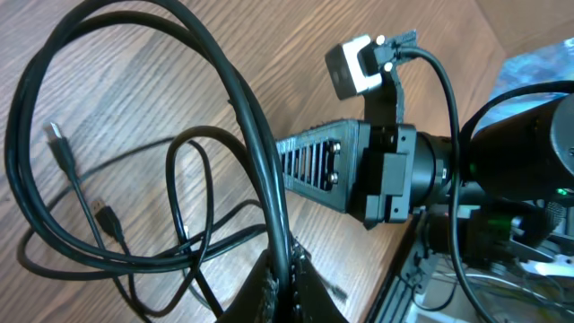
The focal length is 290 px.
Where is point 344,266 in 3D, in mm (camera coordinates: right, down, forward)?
(87, 160, 443)

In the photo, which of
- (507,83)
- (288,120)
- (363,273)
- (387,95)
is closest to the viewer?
(387,95)

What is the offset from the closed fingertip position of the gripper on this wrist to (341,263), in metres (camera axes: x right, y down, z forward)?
(0.082, 0.120, 0.345)

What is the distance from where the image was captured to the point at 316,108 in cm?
44.0

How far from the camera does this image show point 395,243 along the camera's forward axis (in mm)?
498

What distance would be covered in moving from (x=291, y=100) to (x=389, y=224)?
0.268 metres

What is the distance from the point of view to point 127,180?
0.313 m

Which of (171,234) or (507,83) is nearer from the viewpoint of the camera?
(171,234)

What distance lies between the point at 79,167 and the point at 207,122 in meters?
0.142

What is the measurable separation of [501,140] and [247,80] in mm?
297

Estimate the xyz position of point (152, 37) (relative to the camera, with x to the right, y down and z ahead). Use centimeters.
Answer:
(-15.8, -14.5, 33.6)

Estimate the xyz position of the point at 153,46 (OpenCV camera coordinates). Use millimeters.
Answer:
(-156, -134, 337)

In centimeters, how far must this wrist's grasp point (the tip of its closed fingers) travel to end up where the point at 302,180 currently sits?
11.2

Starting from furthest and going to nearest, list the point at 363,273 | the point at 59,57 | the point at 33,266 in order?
the point at 363,273 → the point at 59,57 → the point at 33,266

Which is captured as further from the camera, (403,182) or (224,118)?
(224,118)

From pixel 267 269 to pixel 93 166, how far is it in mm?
297

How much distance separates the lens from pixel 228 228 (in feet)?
1.188

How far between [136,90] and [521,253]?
401 millimetres

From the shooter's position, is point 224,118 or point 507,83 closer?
point 224,118

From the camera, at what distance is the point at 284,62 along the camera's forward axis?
42.0 centimetres

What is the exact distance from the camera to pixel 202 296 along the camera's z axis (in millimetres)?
340

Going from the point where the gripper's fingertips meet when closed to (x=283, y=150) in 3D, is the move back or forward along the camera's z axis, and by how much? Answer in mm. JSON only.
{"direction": "forward", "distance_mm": 109}

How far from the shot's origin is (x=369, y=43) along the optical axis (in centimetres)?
20.9

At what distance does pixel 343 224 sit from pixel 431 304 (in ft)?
0.751

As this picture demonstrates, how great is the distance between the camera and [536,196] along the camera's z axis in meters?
0.180

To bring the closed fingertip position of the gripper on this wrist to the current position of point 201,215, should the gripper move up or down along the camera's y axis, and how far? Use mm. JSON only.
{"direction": "down", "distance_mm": 31}

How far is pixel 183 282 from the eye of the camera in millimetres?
328
